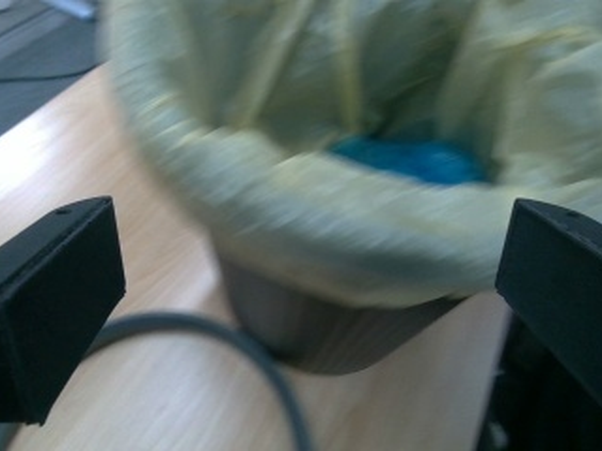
Q: I'd like the distance from the camera to the spot at (153, 406). I need it in cm. Return JSON.
A: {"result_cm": 34}
Q: How far does the blurred bag near (379, 85) lie from the point of view of this shot (cm)? Return JSON.
A: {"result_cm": 31}
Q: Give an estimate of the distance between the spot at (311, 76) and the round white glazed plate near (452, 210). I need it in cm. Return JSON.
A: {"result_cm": null}
